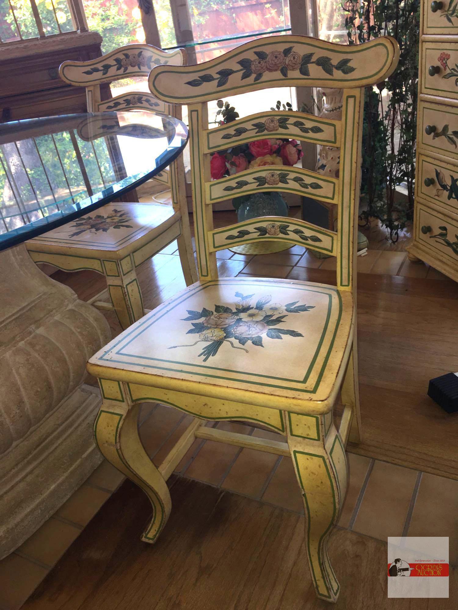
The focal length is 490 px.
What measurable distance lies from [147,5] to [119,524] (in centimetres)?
272

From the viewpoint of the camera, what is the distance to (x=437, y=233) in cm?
205

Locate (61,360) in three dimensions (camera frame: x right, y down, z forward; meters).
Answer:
(-0.47, 0.16, 1.38)

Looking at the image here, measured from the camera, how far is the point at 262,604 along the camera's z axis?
107 centimetres

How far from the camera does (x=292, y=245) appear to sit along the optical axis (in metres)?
2.65

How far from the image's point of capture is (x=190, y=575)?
1150 millimetres

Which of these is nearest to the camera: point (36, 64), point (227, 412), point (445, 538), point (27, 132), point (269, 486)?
point (227, 412)

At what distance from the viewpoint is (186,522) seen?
1281 millimetres

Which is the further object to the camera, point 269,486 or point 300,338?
point 269,486

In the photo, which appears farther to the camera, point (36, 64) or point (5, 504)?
point (36, 64)

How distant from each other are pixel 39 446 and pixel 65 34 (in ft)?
7.17

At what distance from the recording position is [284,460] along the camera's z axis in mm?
1425

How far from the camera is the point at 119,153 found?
1.35 m

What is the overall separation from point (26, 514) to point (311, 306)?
94cm

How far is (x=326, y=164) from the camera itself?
7.66ft

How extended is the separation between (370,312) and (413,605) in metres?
1.15

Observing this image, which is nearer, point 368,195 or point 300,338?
point 300,338

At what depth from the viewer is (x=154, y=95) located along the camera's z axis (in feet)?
3.89

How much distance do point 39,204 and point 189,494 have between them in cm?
86

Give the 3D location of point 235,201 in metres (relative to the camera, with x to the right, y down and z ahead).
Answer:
(0.03, -0.56, 2.66)

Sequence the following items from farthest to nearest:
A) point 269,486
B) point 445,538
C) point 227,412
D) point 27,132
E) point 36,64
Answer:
point 36,64 > point 27,132 > point 269,486 > point 445,538 > point 227,412

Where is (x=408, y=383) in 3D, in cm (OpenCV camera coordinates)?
(59, 26, 160)

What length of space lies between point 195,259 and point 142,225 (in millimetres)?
1025
